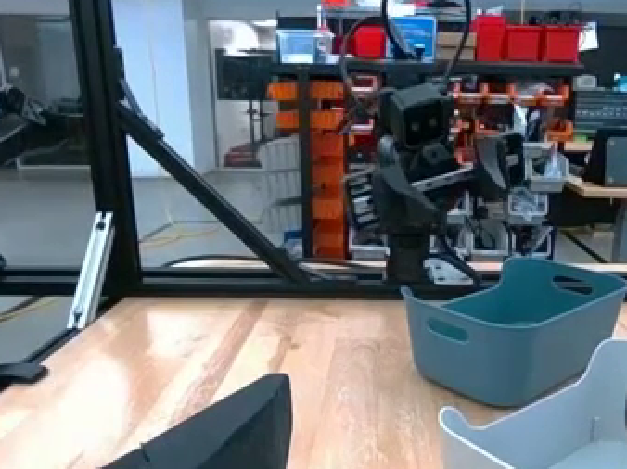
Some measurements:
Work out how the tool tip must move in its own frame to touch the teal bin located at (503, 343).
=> 2.8in right, 5.7in down, 12.9in forward
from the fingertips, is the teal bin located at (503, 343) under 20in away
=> yes
